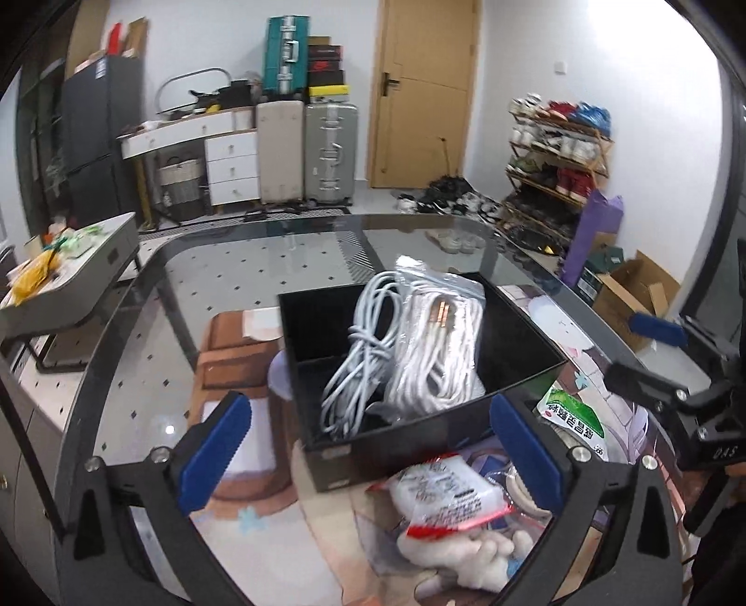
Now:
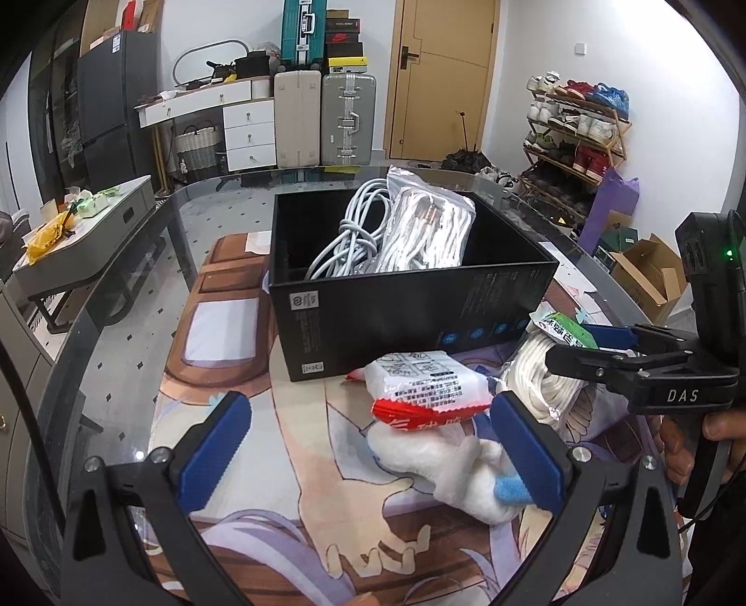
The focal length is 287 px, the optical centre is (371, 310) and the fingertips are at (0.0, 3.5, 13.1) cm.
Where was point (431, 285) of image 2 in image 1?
[451, 417]
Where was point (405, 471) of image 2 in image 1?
[432, 565]
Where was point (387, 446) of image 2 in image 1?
[416, 551]
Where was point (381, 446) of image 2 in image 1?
[411, 551]
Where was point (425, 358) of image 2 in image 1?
[445, 471]
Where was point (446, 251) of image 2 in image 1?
[461, 356]
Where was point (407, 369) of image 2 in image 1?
[432, 490]
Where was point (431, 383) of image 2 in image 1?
[456, 506]
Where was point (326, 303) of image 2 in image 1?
[355, 449]
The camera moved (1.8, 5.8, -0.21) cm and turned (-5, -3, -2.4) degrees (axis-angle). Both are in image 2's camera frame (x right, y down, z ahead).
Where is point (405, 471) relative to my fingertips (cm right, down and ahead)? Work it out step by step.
Match in image 1: (432, 565)
Lens distortion: too large to triangulate
Depth ≈ 12.2 cm
Right of the camera ≈ 1.6 cm
Down from the camera ≈ 7.8 cm
From the fingertips = (right, down, depth) − fingertips = (1.6, 7.8, 12.2) − (0.0, 3.5, 13.1) = (1.6, 4.3, -0.9) cm
Would closing now pinch that exact spot? no
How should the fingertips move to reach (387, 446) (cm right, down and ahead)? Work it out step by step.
Match in image 1: (416, 551)
Lens distortion: too large to triangulate
Depth ≈ 12.5 cm
Right of the camera ≈ 0.7 cm
Down from the camera ≈ 6.5 cm
From the fingertips = (right, down, depth) − fingertips = (0.7, 6.5, 12.5) − (0.0, 3.5, 13.1) = (0.7, 3.0, -0.6) cm
Would closing now pinch that exact spot? no
